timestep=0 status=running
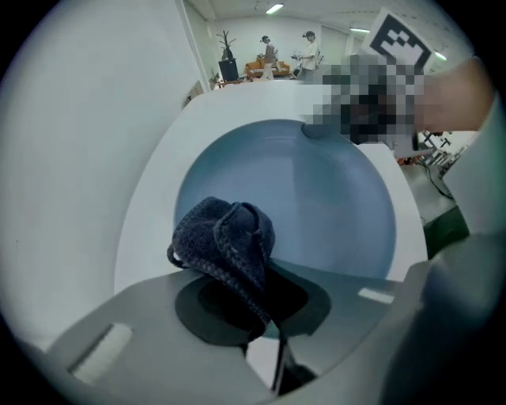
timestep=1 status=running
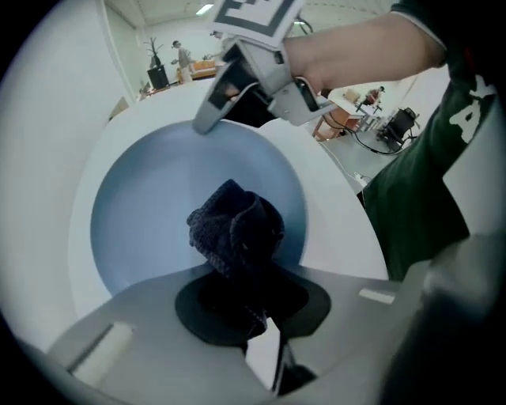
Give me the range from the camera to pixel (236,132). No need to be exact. 16 centimeters.
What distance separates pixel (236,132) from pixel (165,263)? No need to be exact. 20 centimeters.
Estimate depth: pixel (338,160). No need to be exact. 126 centimeters.
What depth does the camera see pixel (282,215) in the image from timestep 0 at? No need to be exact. 15 centimeters.
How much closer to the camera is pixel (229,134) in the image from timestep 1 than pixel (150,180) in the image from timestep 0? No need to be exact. 6 centimeters.
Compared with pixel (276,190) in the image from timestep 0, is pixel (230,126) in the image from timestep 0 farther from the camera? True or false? True.
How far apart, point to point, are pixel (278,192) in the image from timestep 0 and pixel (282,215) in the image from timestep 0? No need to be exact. 3 centimeters.
